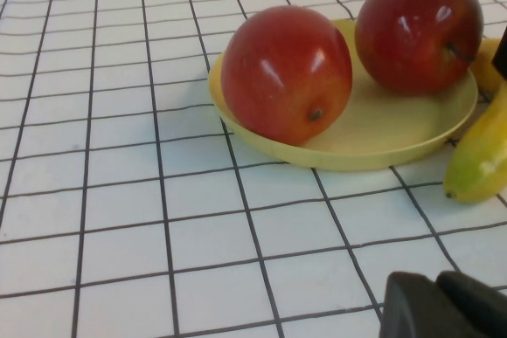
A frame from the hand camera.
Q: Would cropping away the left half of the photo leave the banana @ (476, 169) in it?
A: yes
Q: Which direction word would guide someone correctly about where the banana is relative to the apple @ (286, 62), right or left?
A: right
